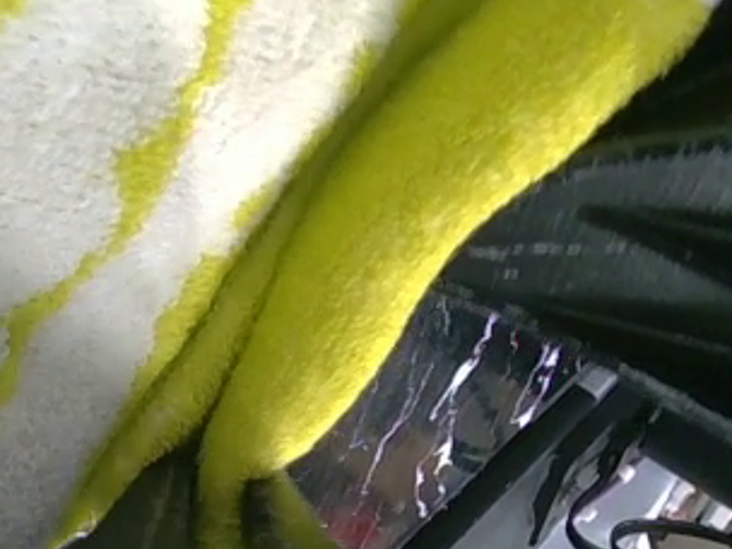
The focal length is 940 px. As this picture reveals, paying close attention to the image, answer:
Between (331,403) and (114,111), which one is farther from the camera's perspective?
(331,403)

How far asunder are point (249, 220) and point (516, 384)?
0.22 m

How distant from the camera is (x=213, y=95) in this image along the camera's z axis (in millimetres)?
104

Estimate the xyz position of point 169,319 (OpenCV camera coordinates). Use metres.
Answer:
(-0.025, 0.006, 0.118)

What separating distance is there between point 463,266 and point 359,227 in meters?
0.02

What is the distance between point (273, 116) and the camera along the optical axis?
0.11 meters

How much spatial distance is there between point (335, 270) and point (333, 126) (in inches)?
0.73

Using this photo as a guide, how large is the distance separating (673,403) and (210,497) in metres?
0.07

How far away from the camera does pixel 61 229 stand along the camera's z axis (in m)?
0.10

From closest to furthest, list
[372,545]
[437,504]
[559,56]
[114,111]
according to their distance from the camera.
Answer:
[114,111] → [559,56] → [372,545] → [437,504]

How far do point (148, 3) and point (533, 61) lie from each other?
47 millimetres

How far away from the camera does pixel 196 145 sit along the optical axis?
0.11 metres

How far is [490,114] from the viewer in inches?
4.63

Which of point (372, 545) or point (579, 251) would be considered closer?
point (579, 251)

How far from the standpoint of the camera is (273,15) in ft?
0.35

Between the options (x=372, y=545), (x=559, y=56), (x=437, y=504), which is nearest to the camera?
(x=559, y=56)

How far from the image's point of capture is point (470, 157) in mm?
119

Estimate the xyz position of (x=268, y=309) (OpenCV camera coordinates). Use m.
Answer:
(-0.013, 0.005, 0.128)

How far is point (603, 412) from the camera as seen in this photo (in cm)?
44.9

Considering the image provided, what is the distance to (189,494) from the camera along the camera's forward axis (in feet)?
0.43

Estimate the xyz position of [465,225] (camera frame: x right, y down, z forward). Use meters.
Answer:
(0.012, -0.006, 0.124)

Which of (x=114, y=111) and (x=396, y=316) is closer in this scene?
(x=114, y=111)

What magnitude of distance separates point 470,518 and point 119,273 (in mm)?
301
